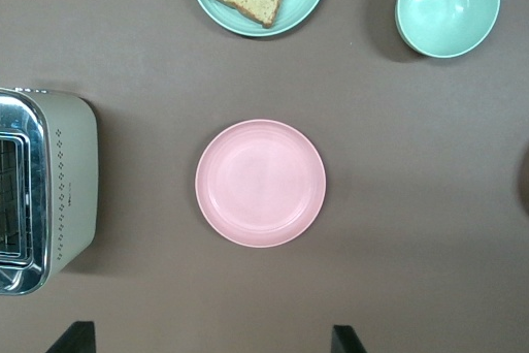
Prompt: Laying a cloth over one half of the frame, right or left, which half leaves the toaster covered?
Response: Left.

Prompt: If the left half of the photo were blacked out, could you still see the toaster?
Response: No.

